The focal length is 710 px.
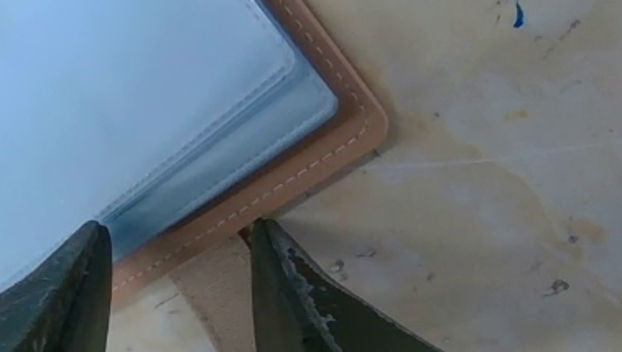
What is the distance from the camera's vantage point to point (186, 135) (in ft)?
0.43

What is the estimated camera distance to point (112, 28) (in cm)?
12.5

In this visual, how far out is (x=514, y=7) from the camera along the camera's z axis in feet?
0.41

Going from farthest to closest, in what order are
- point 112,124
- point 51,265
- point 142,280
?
point 142,280 → point 112,124 → point 51,265

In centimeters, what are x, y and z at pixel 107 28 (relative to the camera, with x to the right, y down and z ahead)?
(-3.7, -2.7, 12.5)

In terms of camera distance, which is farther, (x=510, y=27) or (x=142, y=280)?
(x=142, y=280)

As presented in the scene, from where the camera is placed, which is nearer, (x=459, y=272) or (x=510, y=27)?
(x=510, y=27)

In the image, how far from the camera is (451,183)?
139 millimetres

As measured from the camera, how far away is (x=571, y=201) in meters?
0.14

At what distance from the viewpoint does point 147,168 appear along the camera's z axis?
0.14 metres

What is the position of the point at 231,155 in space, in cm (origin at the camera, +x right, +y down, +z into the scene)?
(-1.5, -0.4, 13.1)

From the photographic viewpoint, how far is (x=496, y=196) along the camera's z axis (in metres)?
0.14

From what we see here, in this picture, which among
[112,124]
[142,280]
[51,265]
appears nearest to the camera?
[51,265]

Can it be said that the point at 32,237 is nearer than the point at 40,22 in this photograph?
No

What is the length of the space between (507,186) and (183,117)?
2.40 inches

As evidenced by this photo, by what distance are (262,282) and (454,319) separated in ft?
0.15

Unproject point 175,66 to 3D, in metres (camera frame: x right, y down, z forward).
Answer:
(-0.025, -0.020, 0.126)

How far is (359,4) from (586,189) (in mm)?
52

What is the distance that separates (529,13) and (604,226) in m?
0.04

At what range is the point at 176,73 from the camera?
0.13 metres

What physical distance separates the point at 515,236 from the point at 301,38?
5.5 centimetres

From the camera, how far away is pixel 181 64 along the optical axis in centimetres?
12.6

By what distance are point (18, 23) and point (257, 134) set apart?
5.0 cm
